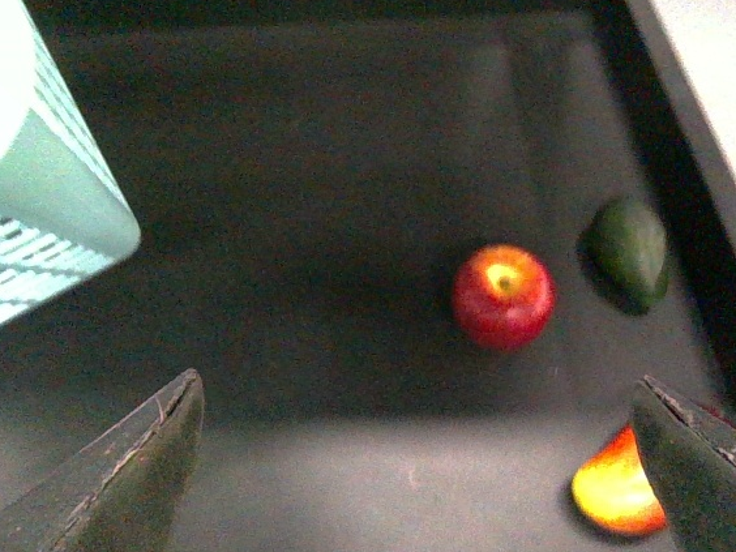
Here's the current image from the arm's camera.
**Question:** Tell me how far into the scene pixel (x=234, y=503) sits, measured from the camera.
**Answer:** 0.392 m

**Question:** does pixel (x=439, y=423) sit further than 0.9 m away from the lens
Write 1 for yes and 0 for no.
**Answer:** 0

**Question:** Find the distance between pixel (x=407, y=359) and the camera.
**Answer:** 0.435 m

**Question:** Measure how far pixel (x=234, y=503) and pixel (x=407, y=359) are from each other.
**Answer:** 0.174 m

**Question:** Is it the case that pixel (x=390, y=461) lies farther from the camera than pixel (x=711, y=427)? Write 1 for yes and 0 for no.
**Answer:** 1

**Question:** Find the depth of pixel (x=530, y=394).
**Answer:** 0.417 m

